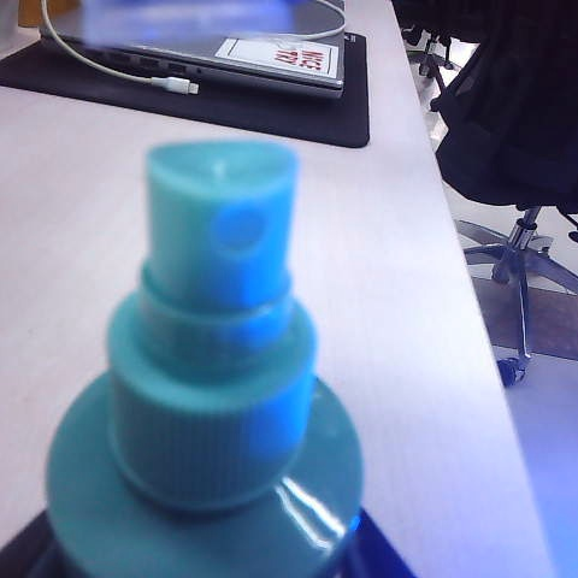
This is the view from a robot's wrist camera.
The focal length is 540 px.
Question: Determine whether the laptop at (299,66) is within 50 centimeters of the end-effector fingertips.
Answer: Yes

